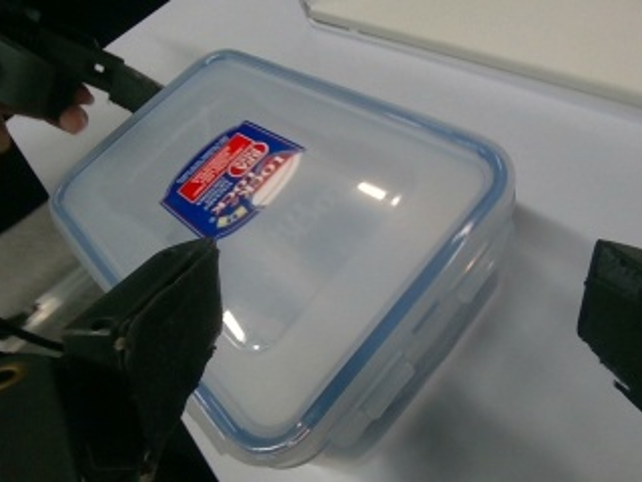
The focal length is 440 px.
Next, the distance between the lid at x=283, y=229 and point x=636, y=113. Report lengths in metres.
It's about 0.178 m.
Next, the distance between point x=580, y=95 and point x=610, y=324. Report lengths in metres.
It's about 0.180 m.
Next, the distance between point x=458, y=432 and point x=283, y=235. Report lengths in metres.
It's about 0.097 m.
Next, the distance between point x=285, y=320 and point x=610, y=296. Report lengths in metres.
It's about 0.092 m.
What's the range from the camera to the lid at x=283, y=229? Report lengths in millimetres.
Looks like 160 mm.
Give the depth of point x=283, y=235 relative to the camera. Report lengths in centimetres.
It's about 15.9 cm away.
